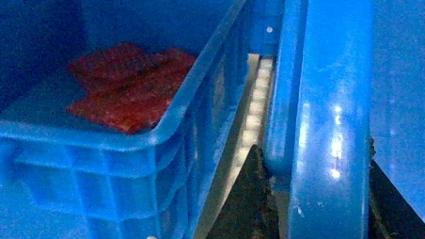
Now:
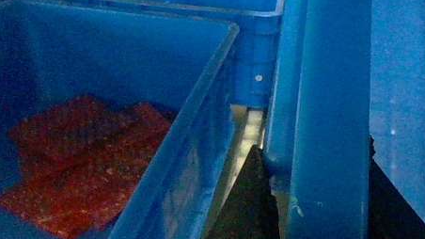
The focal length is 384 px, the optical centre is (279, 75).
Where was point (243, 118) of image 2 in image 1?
[257, 63]
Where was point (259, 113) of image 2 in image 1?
[270, 60]
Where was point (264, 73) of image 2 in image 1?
[274, 25]
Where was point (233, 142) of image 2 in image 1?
[249, 80]
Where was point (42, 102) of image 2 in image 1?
[89, 49]
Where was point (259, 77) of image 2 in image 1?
[270, 29]
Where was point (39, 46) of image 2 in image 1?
[88, 1]
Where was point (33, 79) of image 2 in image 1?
[82, 29]
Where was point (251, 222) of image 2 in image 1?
on the gripper
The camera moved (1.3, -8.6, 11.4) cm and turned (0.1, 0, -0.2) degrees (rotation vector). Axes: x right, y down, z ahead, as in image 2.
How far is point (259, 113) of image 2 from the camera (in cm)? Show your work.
In image 1: (270, 60)
Lens distortion: small
Without the rotation = (270, 60) rotated by (-0.1, 0, 0.2) degrees = (270, 61)
Parallax in y = 61 - 113 = -52 px
Pixels from centre = 61 - 75 = -14 px
Depth = (focal length * move down - pixels from centre * move ahead) / parallax = (384 * (-8.6) - (-14) * 11.4) / (-52) = (-3302.4 - (-159.6)) / (-52) = -3142.8 / (-52) = 60.4 cm
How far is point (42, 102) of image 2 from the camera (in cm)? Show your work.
In image 1: (89, 49)
Lens distortion: small
Without the rotation = (89, 49) rotated by (-0.1, 0, 0.2) degrees = (89, 49)
Parallax in y = 49 - 102 = -53 px
Pixels from centre = 49 - 75 = -26 px
Depth = (focal length * move down - pixels from centre * move ahead) / parallax = (384 * (-8.6) - (-26) * 11.4) / (-53) = (-3302.4 - (-296.4)) / (-53) = -3006 / (-53) = 56.7 cm
